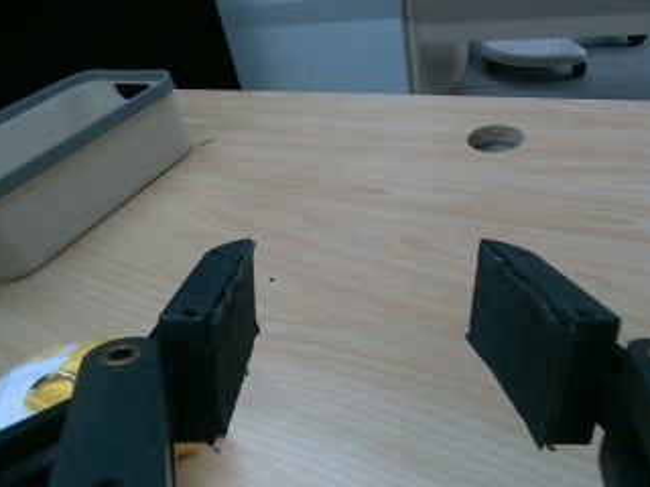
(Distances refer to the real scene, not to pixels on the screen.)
For the log: distance between the point at (425, 35) and the point at (234, 272)?
1.498 meters

For the log: distance between the point at (133, 110) and the point at (234, 254)?
0.412 meters

For the log: distance between the point at (319, 128) and the point at (330, 112)?
0.041 meters

